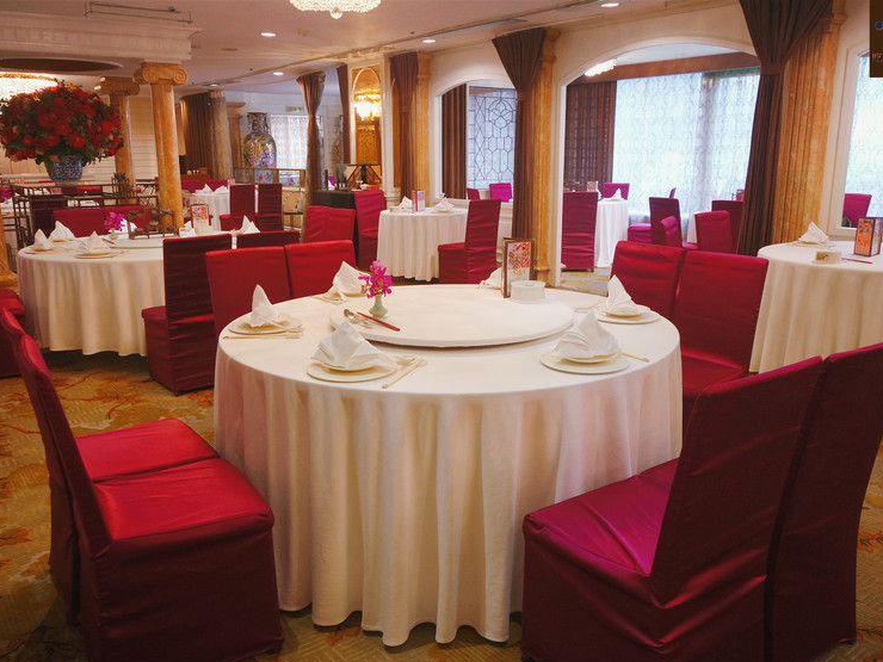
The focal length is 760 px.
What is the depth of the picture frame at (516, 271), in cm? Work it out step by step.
Opposite edges: (508, 238), (507, 297)
True size ≈ 26.5 cm
Size in pixels = √((508 − 507)² + (297 − 238)²) = 59 px
Depth = focal length × true size ÷ size in pixels = 760 × 26.5 ÷ 59 = 341.4 cm
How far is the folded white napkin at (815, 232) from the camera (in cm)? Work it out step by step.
Opposite edges: (808, 226), (828, 241)
True size ≈ 17.6 cm
Size in pixels = √((828 − 808)² + (241 − 226)²) = 25 px
Depth = focal length × true size ÷ size in pixels = 760 × 17.6 ÷ 25 = 535.0 cm
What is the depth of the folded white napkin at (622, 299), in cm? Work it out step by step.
Opposite edges: (610, 278), (639, 315)
True size ≈ 19.1 cm
Size in pixels = √((639 − 610)² + (315 − 278)²) = 47 px
Depth = focal length × true size ÷ size in pixels = 760 × 19.1 ÷ 47 = 308.9 cm
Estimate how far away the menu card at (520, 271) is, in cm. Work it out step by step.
Opposite edges: (508, 238), (507, 297)
True size ≈ 26.5 cm
Size in pixels = √((508 − 507)² + (297 − 238)²) = 59 px
Depth = focal length × true size ÷ size in pixels = 760 × 26.5 ÷ 59 = 341.4 cm
